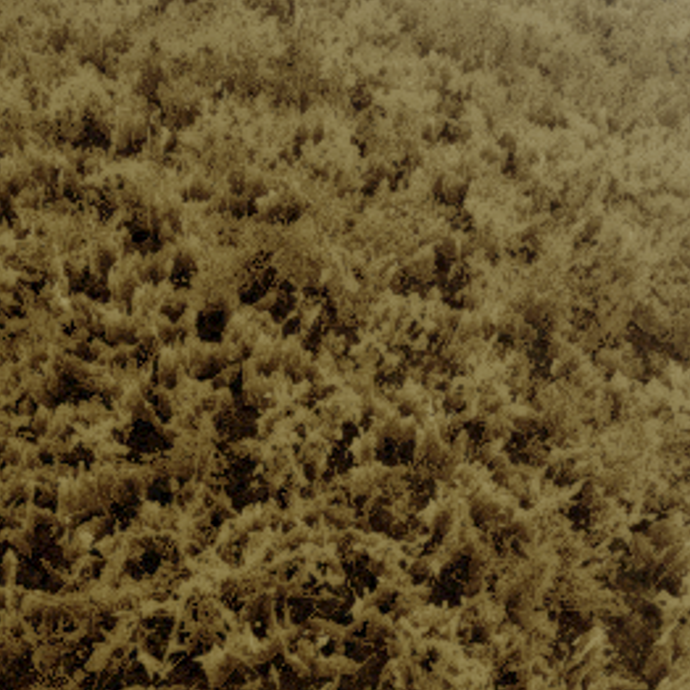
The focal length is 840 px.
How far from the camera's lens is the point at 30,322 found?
17.5 feet

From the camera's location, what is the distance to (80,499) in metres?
4.80

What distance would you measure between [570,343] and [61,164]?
3.58 metres

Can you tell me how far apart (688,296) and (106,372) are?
3616 millimetres

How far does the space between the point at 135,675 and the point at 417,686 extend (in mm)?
1339

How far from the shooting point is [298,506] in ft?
15.4

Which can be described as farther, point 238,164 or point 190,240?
point 238,164

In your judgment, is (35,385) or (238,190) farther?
(238,190)

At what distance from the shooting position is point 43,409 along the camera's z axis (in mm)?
4984

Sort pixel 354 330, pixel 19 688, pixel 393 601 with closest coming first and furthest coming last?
1. pixel 19 688
2. pixel 393 601
3. pixel 354 330

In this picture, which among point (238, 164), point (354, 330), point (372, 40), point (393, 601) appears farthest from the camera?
point (372, 40)

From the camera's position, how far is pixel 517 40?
282 inches

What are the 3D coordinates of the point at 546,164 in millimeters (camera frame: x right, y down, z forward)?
(1597, -1434, 6388)

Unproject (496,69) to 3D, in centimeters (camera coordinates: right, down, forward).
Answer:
(135, -248, 718)

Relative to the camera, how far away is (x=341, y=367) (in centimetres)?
541

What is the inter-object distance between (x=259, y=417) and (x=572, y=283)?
2.24 meters

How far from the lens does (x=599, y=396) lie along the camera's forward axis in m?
4.92

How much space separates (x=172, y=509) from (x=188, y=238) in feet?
6.11

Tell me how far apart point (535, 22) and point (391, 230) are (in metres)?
2.68

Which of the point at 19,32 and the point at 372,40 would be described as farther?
the point at 372,40

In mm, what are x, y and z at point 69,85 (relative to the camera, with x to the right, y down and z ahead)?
(-1828, -1797, 5933)

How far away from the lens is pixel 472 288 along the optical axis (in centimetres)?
577

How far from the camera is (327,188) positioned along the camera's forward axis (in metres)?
6.03
